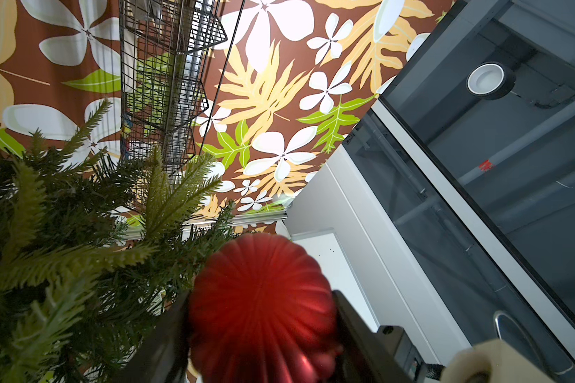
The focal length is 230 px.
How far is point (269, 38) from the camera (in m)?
0.46
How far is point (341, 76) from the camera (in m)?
0.58
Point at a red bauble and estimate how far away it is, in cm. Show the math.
Pixel: (261, 305)
Edge pixels: (188, 308), (335, 308)
Span in the image = 335 - 188 = 147 px
Actual span ≈ 4.7 cm
Depth = focal length · actual span / span in the image = 230 · 4.7 / 147 = 7.4 cm
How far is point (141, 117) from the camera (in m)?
0.49
